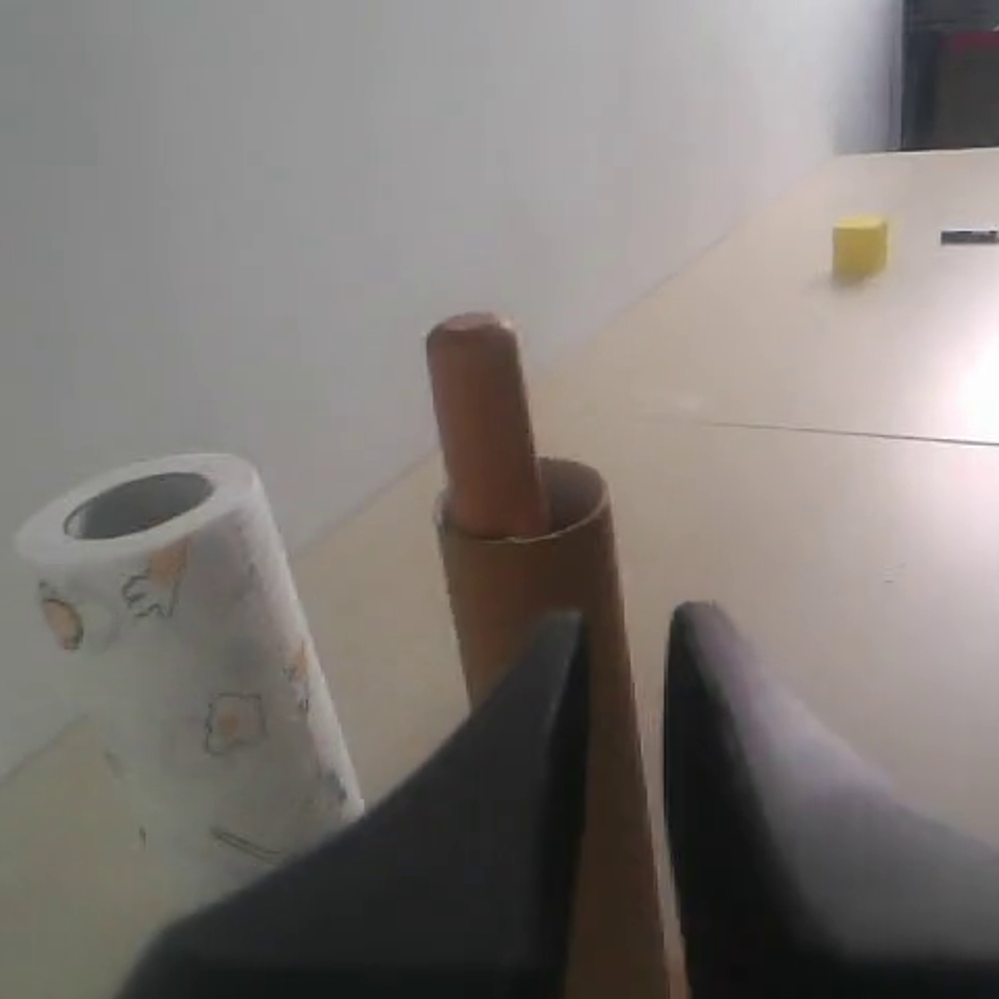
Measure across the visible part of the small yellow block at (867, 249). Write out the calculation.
Physical span ~ 7.2 cm
Edges: (833, 249), (887, 249)
Apparent span = 887 - 833 = 54 px
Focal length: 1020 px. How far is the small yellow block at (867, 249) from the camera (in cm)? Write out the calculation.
Depth = focal length * physical span / apparent span = 1020 * 7.2 / 54 = 136.0 cm
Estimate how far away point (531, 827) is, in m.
0.072
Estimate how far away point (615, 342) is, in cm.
125.3
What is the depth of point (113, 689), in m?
0.348
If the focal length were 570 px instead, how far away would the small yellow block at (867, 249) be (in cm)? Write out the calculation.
Depth = focal length * physical span / apparent span = 570 * 7.2 / 54 = 76.0 cm
